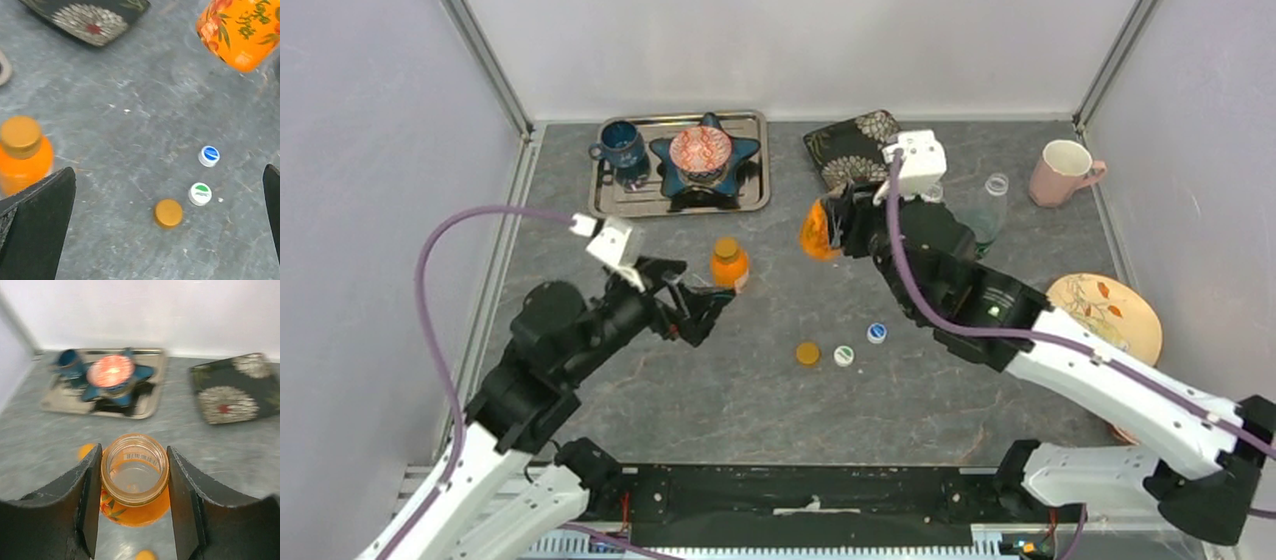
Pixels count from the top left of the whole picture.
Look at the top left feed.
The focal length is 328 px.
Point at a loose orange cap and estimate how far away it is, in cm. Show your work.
Location: (168, 213)
Edge pixels: (154, 213), (182, 213)
Apparent size = 182 - 154 = 28 px
Real size ≈ 3.9 cm
Depth = focal length × real size / apparent size = 328 × 3.9 / 28 = 45.7 cm
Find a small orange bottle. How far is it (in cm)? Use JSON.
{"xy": [21, 160], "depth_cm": 33.6}
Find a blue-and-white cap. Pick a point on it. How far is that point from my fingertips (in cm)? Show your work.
Where the fingertips would meet: at (169, 175), depth ≈ 14.9 cm
Blue-and-white cap: at (209, 155), depth ≈ 51.2 cm
Forward = object depth - fingertip depth = 51.2 - 14.9 = 36.3 cm
Right of the fingertips ≈ 5.8 cm
Down from the fingertips ≈ 1.4 cm
Distance = √(forward² + right² + down²) = √(36.3² + 5.8² + 1.4²) = 36.8 cm
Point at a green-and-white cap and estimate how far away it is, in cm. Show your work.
Location: (199, 194)
Edge pixels: (191, 202), (208, 185)
Apparent size = √((208 - 191)² + (202 - 185)²) = 24 px
Real size ≈ 3.5 cm
Depth = focal length × real size / apparent size = 328 × 3.5 / 24 = 47.8 cm
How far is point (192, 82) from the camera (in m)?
0.612
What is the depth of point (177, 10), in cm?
72.3
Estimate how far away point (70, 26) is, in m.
0.579
